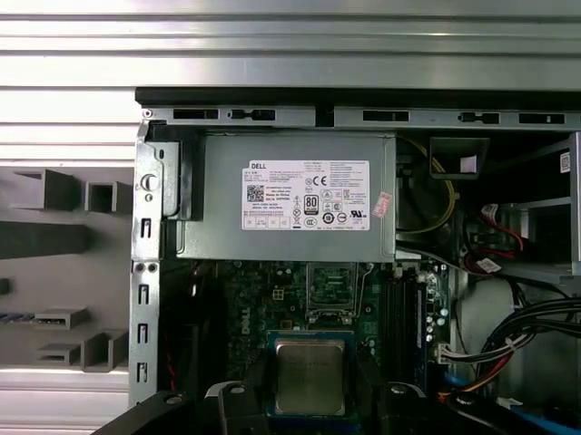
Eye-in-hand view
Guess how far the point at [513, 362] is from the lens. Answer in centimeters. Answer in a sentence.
From where the picture was taken, the point at [513, 362] is about 35.7 centimeters away.
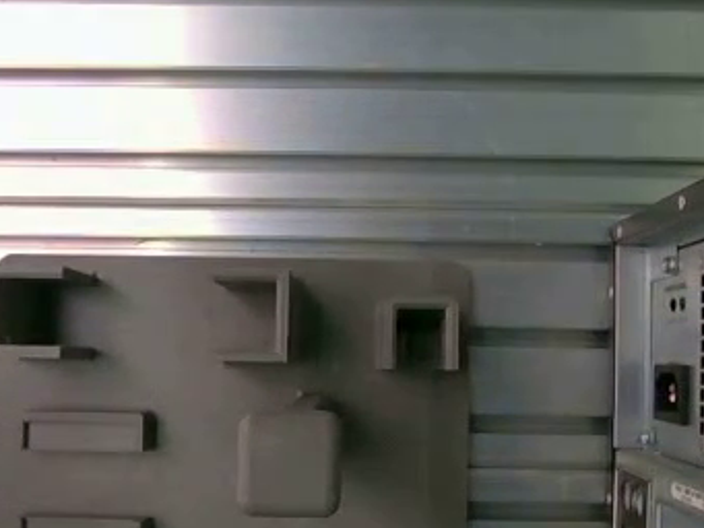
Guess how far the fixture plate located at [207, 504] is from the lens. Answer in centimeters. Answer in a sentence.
From where the picture was taken, the fixture plate located at [207, 504] is about 36.1 centimeters away.
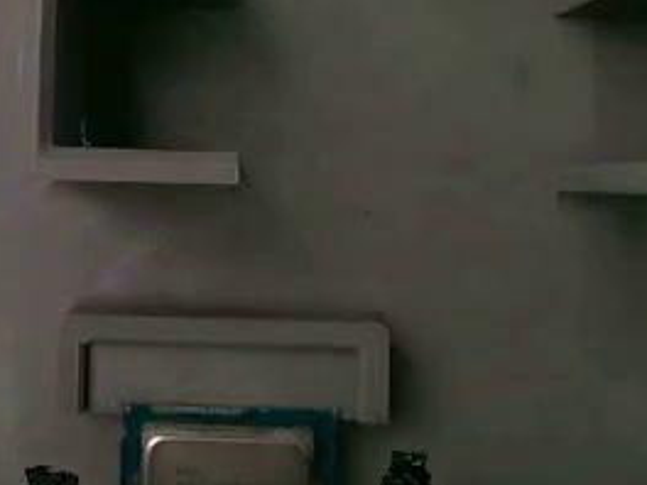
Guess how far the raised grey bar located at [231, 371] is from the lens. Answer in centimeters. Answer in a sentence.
From where the picture was taken, the raised grey bar located at [231, 371] is about 17.4 centimeters away.
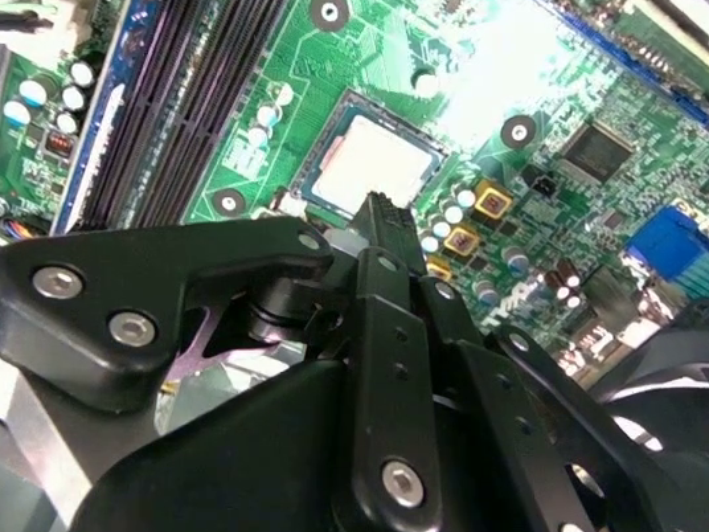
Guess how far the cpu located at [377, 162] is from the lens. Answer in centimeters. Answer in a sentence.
From where the picture was taken, the cpu located at [377, 162] is about 18.1 centimeters away.
